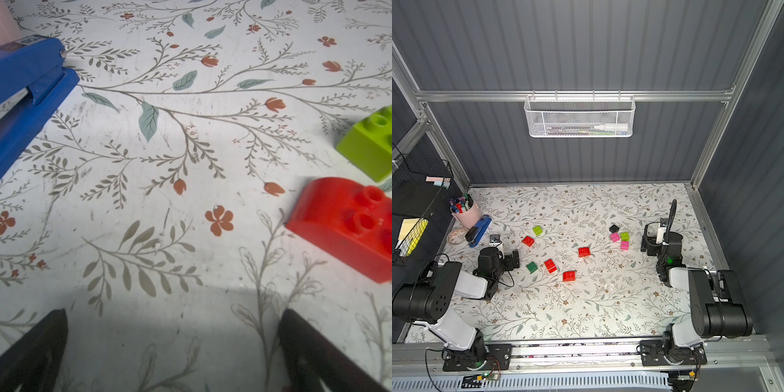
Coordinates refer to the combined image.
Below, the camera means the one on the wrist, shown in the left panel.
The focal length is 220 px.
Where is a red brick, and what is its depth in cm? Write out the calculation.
Position in the image: (359, 230)
Endpoints: (344, 263), (379, 188)
Size in pixels = √((379 − 344)² + (263 − 188)²) = 83 px
Physical size ≈ 3.9 cm
Depth = focal length × physical size / size in pixels = 220 × 3.9 / 83 = 10.3 cm
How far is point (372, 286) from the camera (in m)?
0.105
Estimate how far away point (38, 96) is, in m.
0.165
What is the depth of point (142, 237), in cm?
12.3
